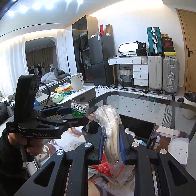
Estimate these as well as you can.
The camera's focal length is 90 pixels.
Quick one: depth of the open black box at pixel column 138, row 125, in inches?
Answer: about 10 inches
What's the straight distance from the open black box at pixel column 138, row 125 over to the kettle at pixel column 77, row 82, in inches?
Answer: about 43 inches
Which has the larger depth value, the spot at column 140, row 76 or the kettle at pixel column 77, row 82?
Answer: the spot at column 140, row 76
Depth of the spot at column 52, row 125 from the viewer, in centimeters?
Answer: about 15 centimeters
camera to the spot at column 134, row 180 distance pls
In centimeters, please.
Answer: about 14 centimeters
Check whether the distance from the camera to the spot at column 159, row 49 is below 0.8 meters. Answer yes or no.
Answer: no
